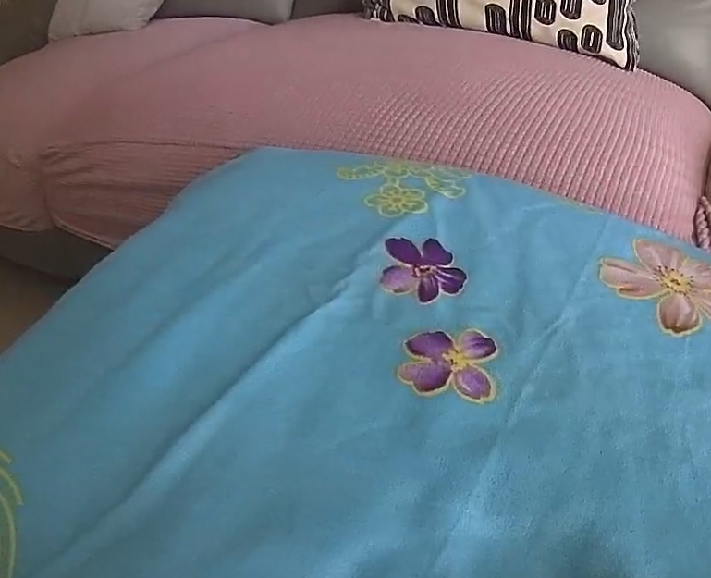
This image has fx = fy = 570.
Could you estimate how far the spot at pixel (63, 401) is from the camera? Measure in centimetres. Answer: About 21.8 centimeters.
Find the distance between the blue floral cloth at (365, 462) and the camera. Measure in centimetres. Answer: It's roughly 19.2 centimeters from the lens.
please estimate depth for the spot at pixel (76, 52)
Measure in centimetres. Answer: It's roughly 94.9 centimeters from the lens.
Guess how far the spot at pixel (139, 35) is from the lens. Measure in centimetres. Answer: Depth: 95.6 centimeters.
